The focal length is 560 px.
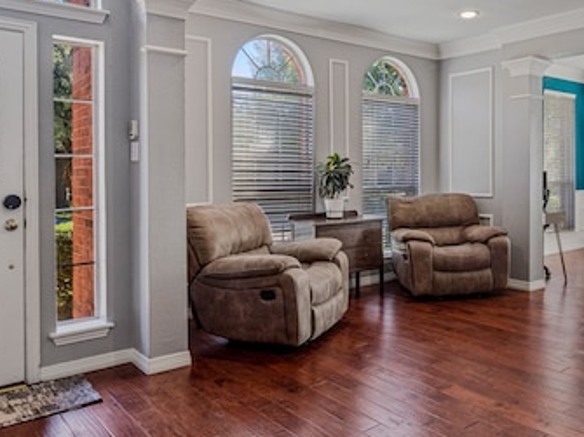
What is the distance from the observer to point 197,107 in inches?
187

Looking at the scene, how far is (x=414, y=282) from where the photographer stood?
17.2 feet

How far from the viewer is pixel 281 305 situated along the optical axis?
383 cm

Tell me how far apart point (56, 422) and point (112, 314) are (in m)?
0.84

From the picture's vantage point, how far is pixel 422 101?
20.7 feet

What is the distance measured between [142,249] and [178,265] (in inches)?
9.6

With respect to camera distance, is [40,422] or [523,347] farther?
[523,347]

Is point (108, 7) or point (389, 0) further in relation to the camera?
point (389, 0)

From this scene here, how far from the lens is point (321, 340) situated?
416 centimetres

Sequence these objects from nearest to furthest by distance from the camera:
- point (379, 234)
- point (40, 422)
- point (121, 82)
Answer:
point (40, 422) < point (121, 82) < point (379, 234)

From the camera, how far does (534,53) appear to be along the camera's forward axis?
5.22 metres

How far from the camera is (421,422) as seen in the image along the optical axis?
2.80 m

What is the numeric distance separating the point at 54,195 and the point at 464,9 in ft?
12.1

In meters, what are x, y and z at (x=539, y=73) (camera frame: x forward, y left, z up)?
(5.41, -2.54, 1.48)

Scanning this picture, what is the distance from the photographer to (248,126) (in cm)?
510

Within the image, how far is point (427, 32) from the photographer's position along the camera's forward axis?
18.7 feet

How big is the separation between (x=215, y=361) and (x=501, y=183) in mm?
3590

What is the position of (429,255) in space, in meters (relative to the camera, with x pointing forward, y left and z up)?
(5.21, -1.30, -0.34)

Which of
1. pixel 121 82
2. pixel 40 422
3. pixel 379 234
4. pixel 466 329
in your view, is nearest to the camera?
pixel 40 422

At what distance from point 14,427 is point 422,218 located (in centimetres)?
400

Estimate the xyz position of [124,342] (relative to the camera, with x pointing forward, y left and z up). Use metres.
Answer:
(3.83, 1.05, -0.77)

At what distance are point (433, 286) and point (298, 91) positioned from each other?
2.25 m

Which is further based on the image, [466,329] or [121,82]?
[466,329]
